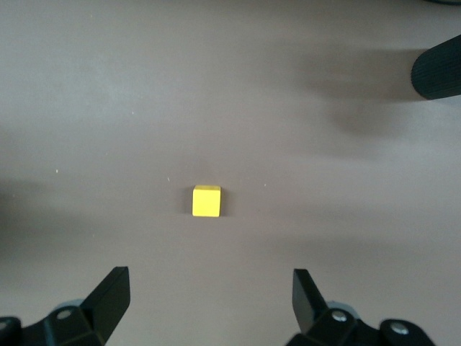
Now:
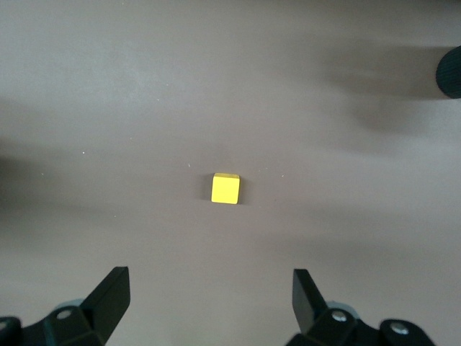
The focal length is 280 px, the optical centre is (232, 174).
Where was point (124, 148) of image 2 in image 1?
[99, 165]
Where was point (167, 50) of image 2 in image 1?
[140, 62]
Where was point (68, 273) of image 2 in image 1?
[45, 299]
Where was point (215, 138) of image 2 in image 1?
[194, 150]
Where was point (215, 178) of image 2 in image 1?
[195, 191]
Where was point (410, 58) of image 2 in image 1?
[384, 61]
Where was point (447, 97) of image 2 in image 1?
[423, 98]
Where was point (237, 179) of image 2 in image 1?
[218, 191]
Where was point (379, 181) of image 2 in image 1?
[362, 185]
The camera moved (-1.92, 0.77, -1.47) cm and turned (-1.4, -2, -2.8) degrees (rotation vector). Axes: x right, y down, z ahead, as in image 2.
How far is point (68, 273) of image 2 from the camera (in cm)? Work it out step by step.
Match in image 1: (45, 299)
Lens distortion: small
With the camera's turn undone = (45, 299) rotated by (1.4, 2, 2.8) degrees = (55, 279)
Disparity in x = 55 − 68 = -13 px
Pixels from centre = 55 − 232 = -177 px
Depth = (focal length × move right − pixels from centre × move ahead) / disparity = (280 × (-1.92) − (-177) × (-1.47)) / (-13) = (-537.6 − 260.19) / (-13) = -797.79 / (-13) = 61.4 cm
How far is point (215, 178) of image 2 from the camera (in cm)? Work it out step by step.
Match in image 1: (195, 191)
Lens distortion: small
With the camera's turn undone = (195, 191) rotated by (1.4, 2, 2.8) degrees = (204, 183)
Disparity in x = 204 − 215 = -11 px
Pixels from centre = 204 − 232 = -28 px
Depth = (focal length × move right − pixels from centre × move ahead) / disparity = (280 × (-1.92) − (-28) × (-1.47)) / (-11) = (-537.6 − 41.16) / (-11) = -578.76 / (-11) = 52.6 cm
